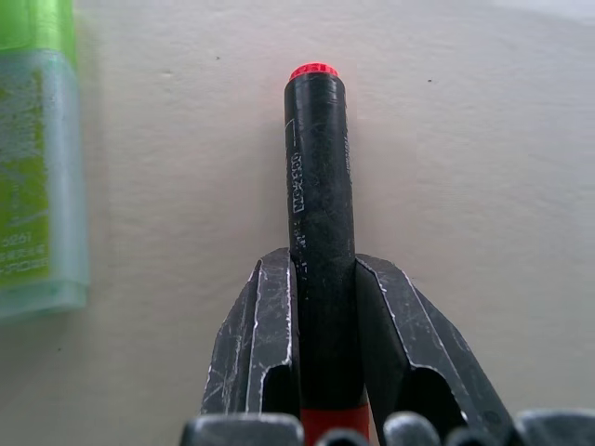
[INFO] the red marker at 319,231 width, estimated: 0.6 inches.
[INFO] measured depth of the red marker at 319,231: 3.6 inches.
[INFO] the red marker at 319,231 length: 3.5 inches.
